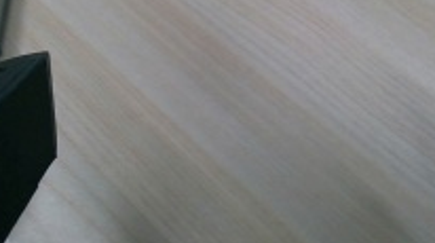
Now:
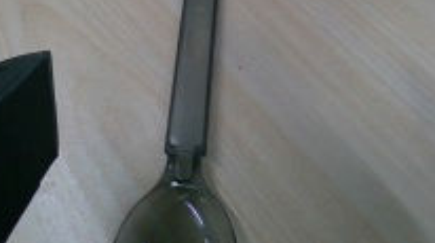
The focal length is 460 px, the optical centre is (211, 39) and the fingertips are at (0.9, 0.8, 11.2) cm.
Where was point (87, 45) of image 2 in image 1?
out of view
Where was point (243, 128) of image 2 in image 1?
[43, 37]
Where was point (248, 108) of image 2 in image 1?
[45, 18]
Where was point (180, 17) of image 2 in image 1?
out of view
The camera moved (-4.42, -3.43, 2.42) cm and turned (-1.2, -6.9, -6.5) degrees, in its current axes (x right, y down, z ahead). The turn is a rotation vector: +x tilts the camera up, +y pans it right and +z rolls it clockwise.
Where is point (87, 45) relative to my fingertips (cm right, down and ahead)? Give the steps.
Match in image 1: out of view, so can't triangulate
Depth ≈ 14.4 cm
Right of the camera = (x - centre x) × depth / focal length = (87 - 211) × 14.4 / 460 = -3.9 cm
Down from the camera = (y - centre y) × depth / focal length = (45 - 39) × 14.4 / 460 = 0.2 cm
Offset = (right, down, depth) - fingertips = (-3.9, 0.2, 14.4) - (0.9, 0.8, 11.2) = (-4.8, -0.6, 3.2) cm
Between the fingers? no
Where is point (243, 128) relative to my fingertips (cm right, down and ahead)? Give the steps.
Match in image 1: (43, 37)
Lens distortion: small
With the camera's turn undone = (43, 37) rotated by (1.2, 6.9, 6.5) degrees = (105, 12)
Shift in x = 105 - 243 = -138 px
Pixels from centre = 105 - 211 = -106 px
Depth = (focal length × move right - pixels from centre × move ahead) / shift = (460 × (-4.42) - (-106) × 2.42) / (-138) = (-2033.2 - (-256.52)) / (-138) = -1776.68 / (-138) = 12.9 cm
Right of the camera = (x - centre x) × depth / focal length = (243 - 211) × 12.9 / 460 = 0.9 cm
Down from the camera = (y - centre y) × depth / focal length = (128 - 39) × 12.9 / 460 = 2.5 cm
Offset = (right, down, depth) - fingertips = (0.9, 2.5, 12.9) - (0.9, 0.8, 11.2) = (0.0, 1.7, 1.7) cm
Between the fingers? no
